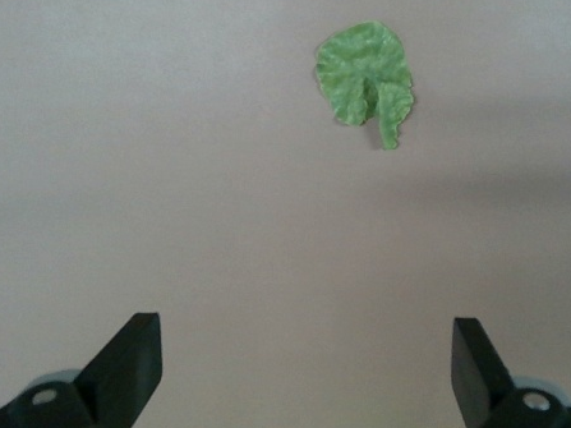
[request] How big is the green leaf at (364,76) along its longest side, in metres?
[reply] ~0.140 metres
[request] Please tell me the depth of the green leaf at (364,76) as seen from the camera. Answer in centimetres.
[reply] ~55.3 centimetres
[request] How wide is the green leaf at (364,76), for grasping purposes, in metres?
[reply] ~0.094 metres
